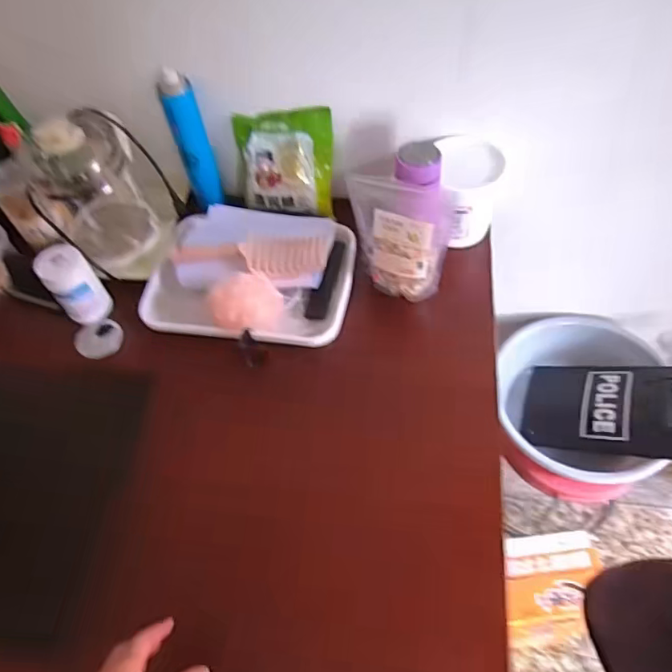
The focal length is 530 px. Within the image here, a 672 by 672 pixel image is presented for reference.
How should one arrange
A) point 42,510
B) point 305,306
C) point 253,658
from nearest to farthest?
point 253,658 → point 305,306 → point 42,510

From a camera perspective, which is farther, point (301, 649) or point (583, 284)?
point (583, 284)

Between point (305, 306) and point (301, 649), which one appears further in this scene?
point (305, 306)

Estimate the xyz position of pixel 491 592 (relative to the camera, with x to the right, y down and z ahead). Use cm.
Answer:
(16.7, 27.6, 57.1)

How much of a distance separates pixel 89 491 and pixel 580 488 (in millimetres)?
957

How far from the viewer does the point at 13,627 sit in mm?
842

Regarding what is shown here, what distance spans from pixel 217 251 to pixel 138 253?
16.5 cm

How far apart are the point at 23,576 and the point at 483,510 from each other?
750 millimetres

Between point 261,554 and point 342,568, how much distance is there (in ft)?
0.303

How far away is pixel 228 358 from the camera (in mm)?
759

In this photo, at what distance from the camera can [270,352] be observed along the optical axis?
76.7 cm

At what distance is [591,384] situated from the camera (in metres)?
1.102

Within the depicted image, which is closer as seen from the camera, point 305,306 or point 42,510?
point 305,306

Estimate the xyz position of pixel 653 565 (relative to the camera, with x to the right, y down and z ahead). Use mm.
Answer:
(202, 146, 337)

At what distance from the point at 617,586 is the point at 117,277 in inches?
30.49

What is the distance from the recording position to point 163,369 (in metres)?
0.724

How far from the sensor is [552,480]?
111.6cm

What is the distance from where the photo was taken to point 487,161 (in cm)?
80.5

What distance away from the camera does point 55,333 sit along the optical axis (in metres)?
0.896

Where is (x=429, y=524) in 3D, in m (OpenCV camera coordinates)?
(0.106, 0.214, 0.602)

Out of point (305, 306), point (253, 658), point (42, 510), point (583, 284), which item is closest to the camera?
point (253, 658)

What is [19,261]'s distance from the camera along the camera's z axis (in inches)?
33.80

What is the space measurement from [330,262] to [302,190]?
0.467 ft
